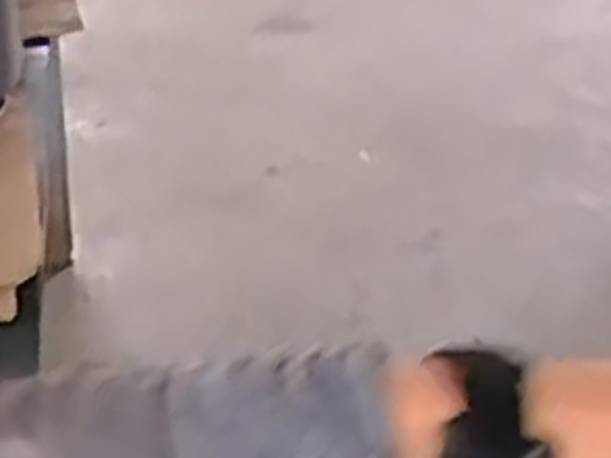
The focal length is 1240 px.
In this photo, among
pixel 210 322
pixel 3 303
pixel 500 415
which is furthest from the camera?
pixel 210 322

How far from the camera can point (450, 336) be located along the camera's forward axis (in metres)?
1.728

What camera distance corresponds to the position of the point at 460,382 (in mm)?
367

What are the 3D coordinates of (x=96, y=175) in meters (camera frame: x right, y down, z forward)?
(-0.352, -0.090, 2.072)

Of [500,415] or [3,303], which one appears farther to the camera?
[3,303]

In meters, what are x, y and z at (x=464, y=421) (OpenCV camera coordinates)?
(0.046, 0.055, 0.363)

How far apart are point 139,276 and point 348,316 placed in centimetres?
31.6

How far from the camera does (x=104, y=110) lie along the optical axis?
2.077 m

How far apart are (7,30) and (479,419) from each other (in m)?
0.464

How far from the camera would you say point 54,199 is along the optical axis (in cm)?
171.5

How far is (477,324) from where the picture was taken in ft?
5.832

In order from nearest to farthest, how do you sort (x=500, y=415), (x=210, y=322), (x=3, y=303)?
(x=500, y=415), (x=3, y=303), (x=210, y=322)

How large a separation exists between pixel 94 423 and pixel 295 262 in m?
1.382

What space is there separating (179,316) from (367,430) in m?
1.435

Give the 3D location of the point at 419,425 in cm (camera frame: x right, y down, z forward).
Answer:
(3.3, 5.7, 36.6)

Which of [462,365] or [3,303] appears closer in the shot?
[462,365]

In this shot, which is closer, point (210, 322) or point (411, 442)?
point (411, 442)

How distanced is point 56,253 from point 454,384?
1.436 m

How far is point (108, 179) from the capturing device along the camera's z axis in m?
2.072

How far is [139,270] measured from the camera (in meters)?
1.781

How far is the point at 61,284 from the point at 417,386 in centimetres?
147.3

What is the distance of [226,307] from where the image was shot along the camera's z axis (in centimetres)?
176.1

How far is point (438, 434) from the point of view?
0.365 m
